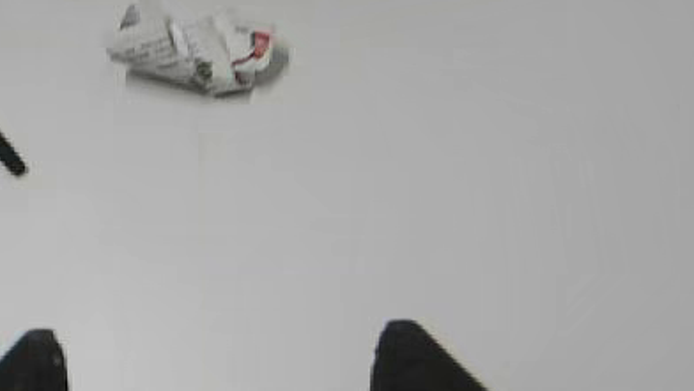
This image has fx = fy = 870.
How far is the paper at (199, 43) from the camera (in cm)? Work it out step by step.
True size ≈ 3.6 cm
Edge pixels: (186, 90), (207, 16)
Size in pixels = sqrt((207 - 186)^2 + (90 - 16)^2) = 77 px
Distance from the camera = focal length * true size / size in pixels = 870 * 3.6 / 77 = 40.7 cm
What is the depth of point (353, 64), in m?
0.420
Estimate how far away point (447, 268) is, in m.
0.359
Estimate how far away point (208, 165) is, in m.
0.397
